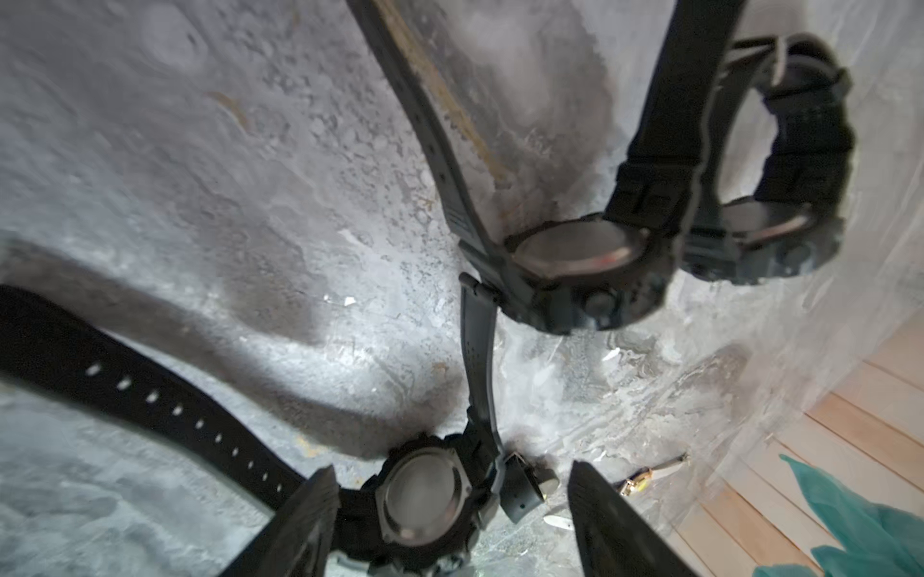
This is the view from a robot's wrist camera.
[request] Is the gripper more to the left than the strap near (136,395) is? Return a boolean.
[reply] false
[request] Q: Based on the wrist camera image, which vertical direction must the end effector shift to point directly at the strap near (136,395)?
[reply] up
